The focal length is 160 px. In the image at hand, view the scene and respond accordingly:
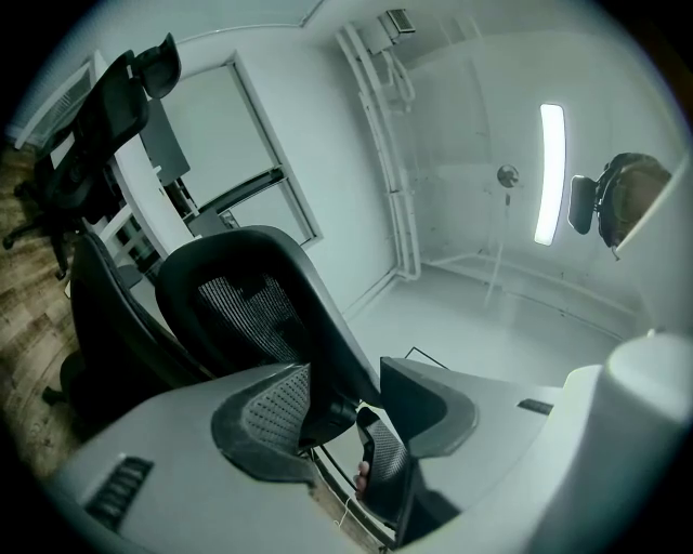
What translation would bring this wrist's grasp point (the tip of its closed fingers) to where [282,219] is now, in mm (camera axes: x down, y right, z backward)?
(-664, -653, -1439)

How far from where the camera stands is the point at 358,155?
5.349ft

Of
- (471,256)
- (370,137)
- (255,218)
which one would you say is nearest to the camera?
(255,218)

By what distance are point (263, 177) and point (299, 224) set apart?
0.59 m

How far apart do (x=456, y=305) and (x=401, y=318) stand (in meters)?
0.82

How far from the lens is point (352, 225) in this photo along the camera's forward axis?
1874 mm

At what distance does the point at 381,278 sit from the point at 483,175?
1952 mm

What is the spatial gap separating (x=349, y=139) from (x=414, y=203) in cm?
140.6

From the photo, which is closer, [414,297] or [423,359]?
[423,359]

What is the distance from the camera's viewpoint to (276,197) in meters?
1.44

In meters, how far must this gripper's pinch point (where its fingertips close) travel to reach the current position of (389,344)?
2.07

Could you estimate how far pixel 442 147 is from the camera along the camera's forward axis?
1541 mm

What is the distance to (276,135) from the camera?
3.576ft

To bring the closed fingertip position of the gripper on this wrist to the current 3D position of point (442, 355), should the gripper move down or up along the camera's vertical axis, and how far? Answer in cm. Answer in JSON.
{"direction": "down", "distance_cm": 82.9}

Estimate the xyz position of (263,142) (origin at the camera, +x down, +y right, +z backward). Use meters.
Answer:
(-1.258, -0.751, -1.150)

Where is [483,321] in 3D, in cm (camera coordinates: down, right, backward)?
(55.8, 179.0, -172.9)

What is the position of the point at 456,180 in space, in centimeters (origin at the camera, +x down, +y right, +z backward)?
(-128.8, 143.6, -170.0)

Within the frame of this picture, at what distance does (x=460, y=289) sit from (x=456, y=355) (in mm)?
1095

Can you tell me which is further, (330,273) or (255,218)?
(330,273)

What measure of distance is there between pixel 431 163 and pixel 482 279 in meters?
1.82

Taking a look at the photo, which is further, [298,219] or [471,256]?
[471,256]

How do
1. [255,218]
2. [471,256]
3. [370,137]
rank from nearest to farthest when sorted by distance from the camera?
1. [255,218]
2. [370,137]
3. [471,256]

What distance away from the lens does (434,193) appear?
2.04 m

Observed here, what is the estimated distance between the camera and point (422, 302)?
2272mm

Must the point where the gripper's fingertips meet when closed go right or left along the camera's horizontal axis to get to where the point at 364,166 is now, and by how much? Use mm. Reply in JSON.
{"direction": "right", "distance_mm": 214}

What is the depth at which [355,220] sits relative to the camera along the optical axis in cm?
188.2

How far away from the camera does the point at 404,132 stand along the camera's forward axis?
5.009 ft
